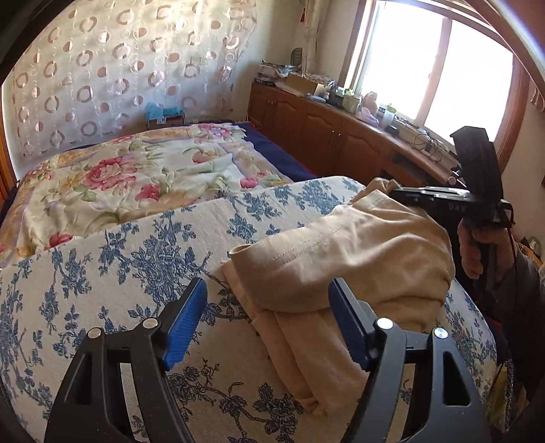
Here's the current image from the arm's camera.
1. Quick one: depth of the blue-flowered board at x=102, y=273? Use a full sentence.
Relative to the camera, the blue-flowered board at x=102, y=273 sits at a depth of 146 millimeters.
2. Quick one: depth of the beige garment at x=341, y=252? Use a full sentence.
From the viewpoint of this photo, the beige garment at x=341, y=252 is 156 millimeters away.
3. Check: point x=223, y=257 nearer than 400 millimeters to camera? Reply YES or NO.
YES
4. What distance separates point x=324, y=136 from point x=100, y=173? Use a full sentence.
The straight-line distance between point x=324, y=136 and point x=100, y=173 is 1375 millimeters.
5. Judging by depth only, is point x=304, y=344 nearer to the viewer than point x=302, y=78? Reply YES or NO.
YES
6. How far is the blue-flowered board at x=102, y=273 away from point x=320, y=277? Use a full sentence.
As the crow flies, the blue-flowered board at x=102, y=273 to point x=320, y=277 is 190 millimeters.
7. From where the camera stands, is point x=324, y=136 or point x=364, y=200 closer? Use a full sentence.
Between point x=324, y=136 and point x=364, y=200, the lens is nearest to point x=364, y=200.
